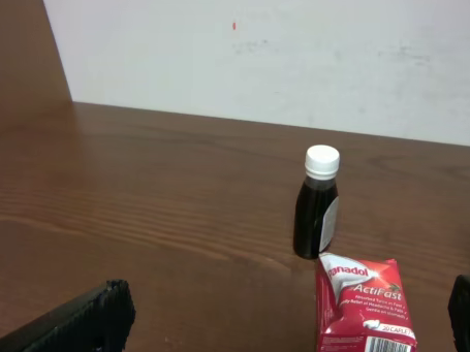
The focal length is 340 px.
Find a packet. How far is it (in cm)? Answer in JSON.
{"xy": [365, 324], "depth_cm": 23.7}
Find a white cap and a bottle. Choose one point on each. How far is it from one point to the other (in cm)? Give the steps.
White cap: pixel (323, 156), depth ≈ 29.4 cm
Bottle: pixel (316, 208), depth ≈ 31.1 cm
Difference across the image ≈ 4.7 cm
Depth difference = 31.1 - 29.4 = 1.7 cm
Total distance = √(difference across the image² + depth difference²) = √(4.7² + 1.7²) = 5.0 cm
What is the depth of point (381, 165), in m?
0.512
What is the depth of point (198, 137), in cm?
57.3
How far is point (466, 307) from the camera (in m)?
0.087
